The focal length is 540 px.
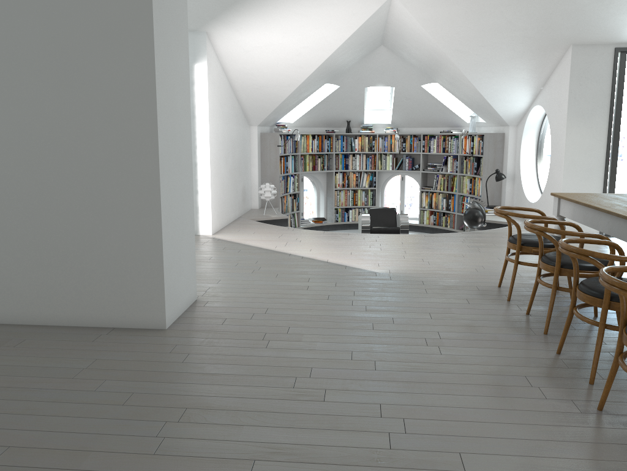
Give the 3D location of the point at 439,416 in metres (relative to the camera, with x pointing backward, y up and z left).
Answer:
(-2.59, -0.94, -0.60)

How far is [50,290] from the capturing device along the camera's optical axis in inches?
149

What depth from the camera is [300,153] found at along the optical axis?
10.8 meters

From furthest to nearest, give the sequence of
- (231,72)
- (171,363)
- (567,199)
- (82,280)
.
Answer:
(231,72), (567,199), (82,280), (171,363)

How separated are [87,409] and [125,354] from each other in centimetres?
68

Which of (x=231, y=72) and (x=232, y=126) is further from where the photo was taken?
(x=232, y=126)

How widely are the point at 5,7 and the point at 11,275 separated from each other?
178cm

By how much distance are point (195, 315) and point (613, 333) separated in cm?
293

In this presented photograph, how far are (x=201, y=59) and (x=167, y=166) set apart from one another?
363 centimetres

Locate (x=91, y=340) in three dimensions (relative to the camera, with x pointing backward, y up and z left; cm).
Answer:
(-354, -79, 145)

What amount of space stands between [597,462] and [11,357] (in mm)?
3158

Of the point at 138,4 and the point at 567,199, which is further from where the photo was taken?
the point at 567,199

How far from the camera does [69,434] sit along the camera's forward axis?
2.43 meters

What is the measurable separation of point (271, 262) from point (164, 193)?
219 centimetres

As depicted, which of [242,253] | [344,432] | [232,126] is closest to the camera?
[344,432]

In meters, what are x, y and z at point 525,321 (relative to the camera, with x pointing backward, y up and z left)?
(-3.92, -0.73, -1.53)

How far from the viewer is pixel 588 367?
3136mm

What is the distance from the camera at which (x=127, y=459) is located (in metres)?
2.24

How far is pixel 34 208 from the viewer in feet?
12.1

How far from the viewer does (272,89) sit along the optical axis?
27.2ft

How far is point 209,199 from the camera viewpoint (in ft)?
23.6

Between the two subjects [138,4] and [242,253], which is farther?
[242,253]

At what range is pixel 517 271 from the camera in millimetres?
5349
